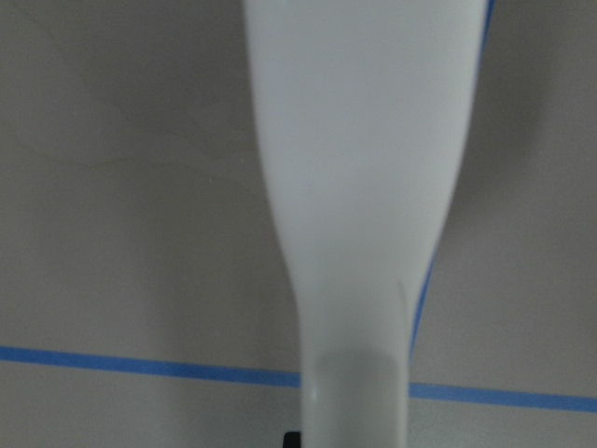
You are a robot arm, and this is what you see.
Guess how far pixel column 3, row 304 is from the lens.
Pixel column 3, row 304 sits 218 millimeters from the camera.
Which is the more distant of pixel column 181, row 252 and pixel column 225, row 90?
Comparing pixel column 225, row 90 and pixel column 181, row 252, the more distant object is pixel column 181, row 252.
What distance separates pixel column 195, row 75 from pixel column 3, row 304?
Between pixel column 195, row 75 and pixel column 3, row 304, the distance is 157 millimeters.
What's the range from the camera to pixel column 195, row 75?
Pixel column 195, row 75 lies at roughly 164 millimeters from the camera.
